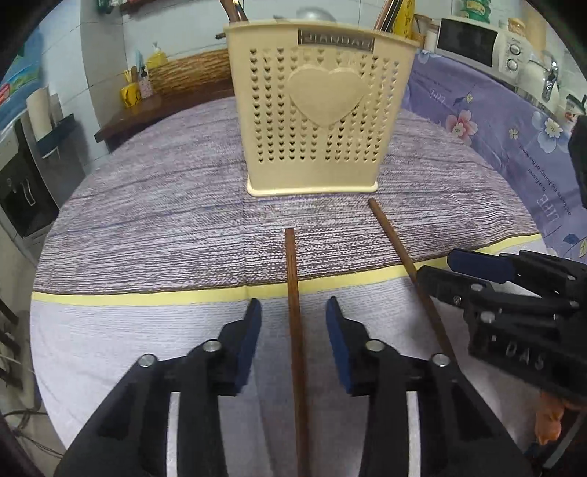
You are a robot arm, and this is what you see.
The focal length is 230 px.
1. For this image, determine the depth of the surface at 450,153.
A. 15.9 centimeters B. 55.7 centimeters C. 29.8 centimeters D. 104.2 centimeters
C. 29.8 centimeters
2. Pick the farther one: the surface at 143,228 or the surface at 460,194.
A. the surface at 143,228 B. the surface at 460,194
B. the surface at 460,194
3. Compute the depth of the surface at 395,234 in camera coordinates.
A. 9.5 centimeters B. 17.7 centimeters C. 5.1 centimeters
B. 17.7 centimeters
4. camera to the surface at 386,222 distance pls
A. 29.7 centimeters B. 18.5 centimeters
B. 18.5 centimeters
